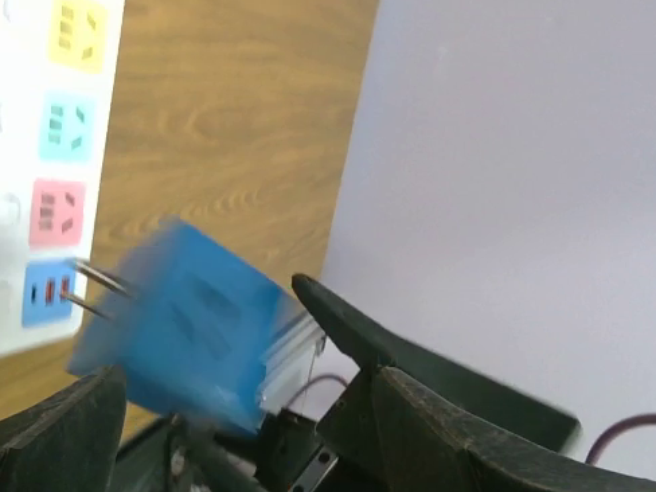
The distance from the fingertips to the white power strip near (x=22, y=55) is 17 cm.
